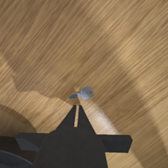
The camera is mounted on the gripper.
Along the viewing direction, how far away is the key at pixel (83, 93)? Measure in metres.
~0.128 m

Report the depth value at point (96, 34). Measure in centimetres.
~10.7 cm

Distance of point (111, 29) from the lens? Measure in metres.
~0.107 m

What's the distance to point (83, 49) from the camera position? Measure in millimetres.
~111 mm

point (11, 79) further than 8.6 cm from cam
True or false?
True

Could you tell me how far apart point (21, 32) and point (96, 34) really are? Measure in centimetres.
~9.5 cm

